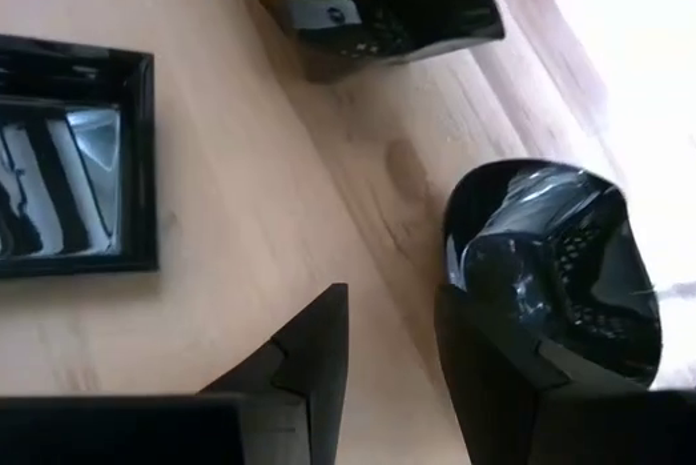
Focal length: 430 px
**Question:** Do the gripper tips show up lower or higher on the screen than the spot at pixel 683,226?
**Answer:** Lower

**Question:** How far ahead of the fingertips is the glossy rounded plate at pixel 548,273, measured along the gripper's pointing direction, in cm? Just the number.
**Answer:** 4.9

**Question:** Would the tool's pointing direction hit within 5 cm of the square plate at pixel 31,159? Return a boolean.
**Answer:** False

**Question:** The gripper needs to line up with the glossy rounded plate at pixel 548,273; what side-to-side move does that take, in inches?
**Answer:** 2.4 to the right

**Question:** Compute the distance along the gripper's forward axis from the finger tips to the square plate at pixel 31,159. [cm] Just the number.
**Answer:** 0.9

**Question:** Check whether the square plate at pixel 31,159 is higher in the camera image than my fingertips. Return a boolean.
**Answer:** True

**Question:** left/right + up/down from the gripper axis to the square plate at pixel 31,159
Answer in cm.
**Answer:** 9.1 to the left and 3.4 up

